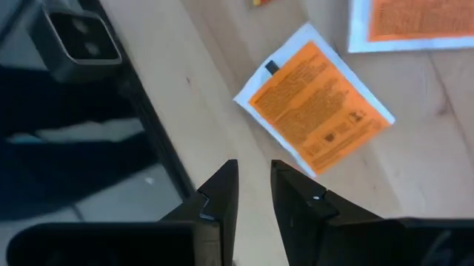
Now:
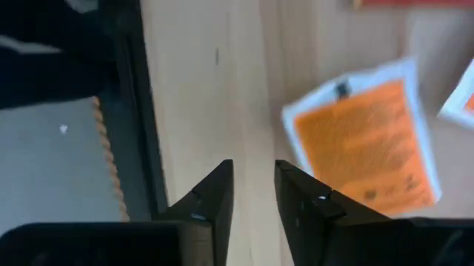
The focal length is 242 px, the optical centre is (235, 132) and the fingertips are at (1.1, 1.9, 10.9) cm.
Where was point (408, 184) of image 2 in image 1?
[355, 118]
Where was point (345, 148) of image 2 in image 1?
[293, 108]
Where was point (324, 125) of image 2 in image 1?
[270, 97]
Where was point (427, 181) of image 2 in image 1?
[373, 110]
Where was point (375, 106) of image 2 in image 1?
[301, 68]
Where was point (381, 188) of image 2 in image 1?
[334, 130]
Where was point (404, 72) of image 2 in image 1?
[309, 36]
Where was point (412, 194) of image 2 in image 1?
[362, 125]
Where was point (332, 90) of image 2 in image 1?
[266, 70]
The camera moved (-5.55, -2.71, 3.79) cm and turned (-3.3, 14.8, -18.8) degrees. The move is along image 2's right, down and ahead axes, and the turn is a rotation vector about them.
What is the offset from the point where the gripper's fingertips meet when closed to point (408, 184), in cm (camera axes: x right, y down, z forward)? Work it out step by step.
Match in image 1: (355, 118)
Lens distortion: small
With the camera's turn undone = (355, 118) rotated by (3.3, -14.8, 18.8) degrees = (286, 132)
Parallax in x = 286 − 408 = -122 px
Pixels from centre = 286 − 235 = 51 px
Depth = (focal length × move right − pixels from centre × move ahead) ÷ parallax = (242 × (-5.55) − 51 × 3.79) ÷ (-122) = (-1343.1 − 193.29) ÷ (-122) = -1536.39 ÷ (-122) = 12.6 cm
Right of the camera = (x − centre x) × depth ÷ focal length = (408 − 235) × 12.6 ÷ 242 = 9.0 cm
Down from the camera = (y − centre y) × depth ÷ focal length = (184 − 132) × 12.6 ÷ 242 = 2.7 cm
Offset = (right, down, depth) − fingertips = (9.0, 2.7, 12.6) − (1.1, 1.9, 10.9) = (7.9, 0.8, 1.7) cm
Is that point where the fingertips would close? no
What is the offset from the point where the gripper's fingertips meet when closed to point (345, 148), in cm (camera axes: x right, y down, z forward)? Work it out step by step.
Match in image 1: (293, 108)
Lens distortion: small
With the camera's turn undone = (293, 108) rotated by (3.3, -14.8, 18.8) degrees = (237, 104)
Parallax in x = 237 − 345 = -108 px
Pixels from centre = 237 − 235 = 2 px
Depth = (focal length × move right − pixels from centre × move ahead) ÷ parallax = (242 × (-5.55) − 2 × 3.79) ÷ (-108) = (-1343.1 − 7.58) ÷ (-108) = -1350.68 ÷ (-108) = 12.5 cm
Right of the camera = (x − centre x) × depth ÷ focal length = (345 − 235) × 12.5 ÷ 242 = 5.7 cm
Down from the camera = (y − centre y) × depth ÷ focal length = (148 − 132) × 12.5 ÷ 242 = 0.8 cm
Offset = (right, down, depth) − fingertips = (5.7, 0.8, 12.5) − (1.1, 1.9, 10.9) = (4.6, -1.1, 1.6) cm
Is that point where the fingertips would close? no
